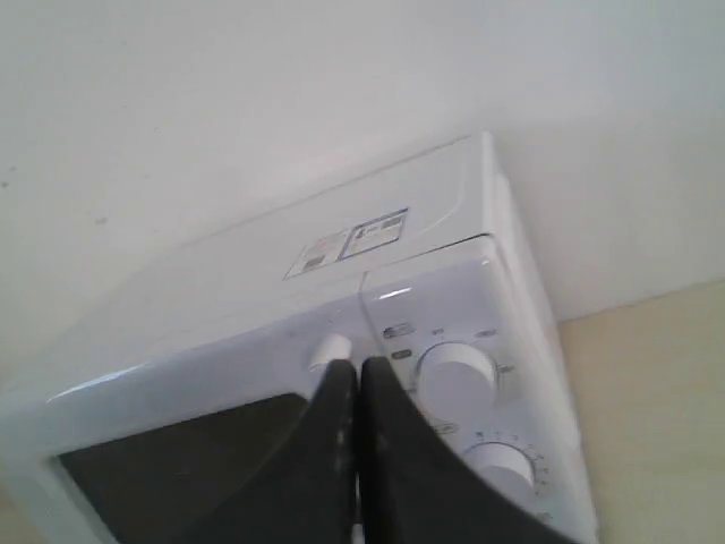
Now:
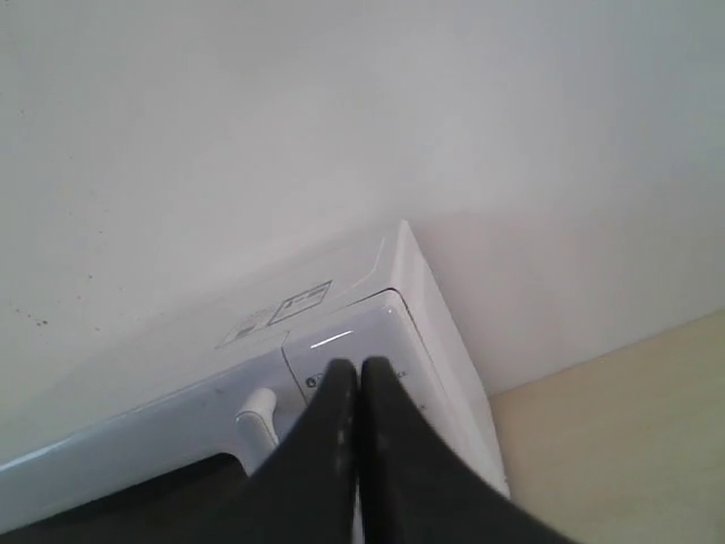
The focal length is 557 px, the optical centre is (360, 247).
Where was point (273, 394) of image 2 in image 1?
[348, 342]
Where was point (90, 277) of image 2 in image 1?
[148, 180]
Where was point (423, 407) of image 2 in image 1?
[513, 366]
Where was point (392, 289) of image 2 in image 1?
[487, 235]
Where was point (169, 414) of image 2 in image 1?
[238, 351]
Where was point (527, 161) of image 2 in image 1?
[637, 67]
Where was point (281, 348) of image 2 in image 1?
[358, 294]
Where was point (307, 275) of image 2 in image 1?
[376, 195]
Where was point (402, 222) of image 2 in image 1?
[483, 137]
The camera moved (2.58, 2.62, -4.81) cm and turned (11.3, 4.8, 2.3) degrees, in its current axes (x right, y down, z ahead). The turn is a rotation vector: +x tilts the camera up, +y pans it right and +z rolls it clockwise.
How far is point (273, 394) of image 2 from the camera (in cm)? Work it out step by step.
Match in image 1: (348, 342)
Lens distortion: small
With the camera's turn undone = (348, 342) rotated by (-11.3, -4.8, -2.3) degrees = (305, 463)
Disparity in y = 463 - 394 = 69 px
Pixels from centre = 463 - 247 = 216 px
Depth = (focal length * move down - pixels from centre * move ahead) / disparity = (557 * 2.62 - 216 * (-4.81)) / 69 = (1459.34 - (-1038.96)) / 69 = 2498.3 / 69 = 36.2 cm
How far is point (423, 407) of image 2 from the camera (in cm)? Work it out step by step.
Match in image 1: (513, 366)
Lens distortion: small
With the camera's turn undone = (513, 366) rotated by (-11.3, -4.8, -2.3) degrees = (479, 478)
Disparity in y = 478 - 407 = 71 px
Pixels from centre = 478 - 247 = 231 px
Depth = (focal length * move down - pixels from centre * move ahead) / disparity = (557 * 2.62 - 231 * (-4.81)) / 71 = (1459.34 - (-1111.11)) / 71 = 2570.45 / 71 = 36.2 cm
